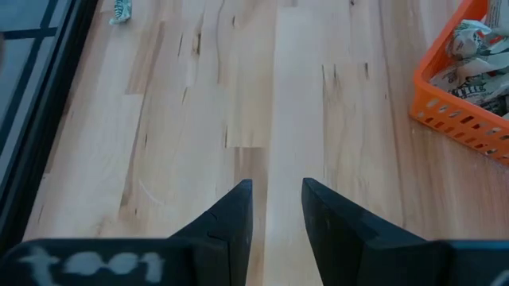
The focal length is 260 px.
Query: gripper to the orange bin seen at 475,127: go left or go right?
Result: right
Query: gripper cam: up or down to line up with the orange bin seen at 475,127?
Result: up
